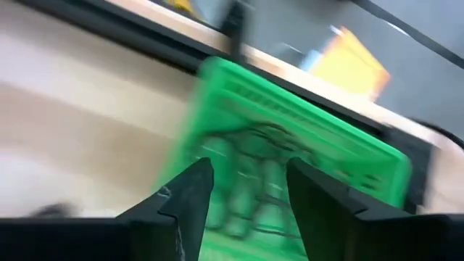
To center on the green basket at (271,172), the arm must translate right.
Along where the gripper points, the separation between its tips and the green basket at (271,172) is 7.1 centimetres.
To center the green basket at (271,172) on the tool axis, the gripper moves 2.2 centimetres to the right and 4.5 centimetres down.
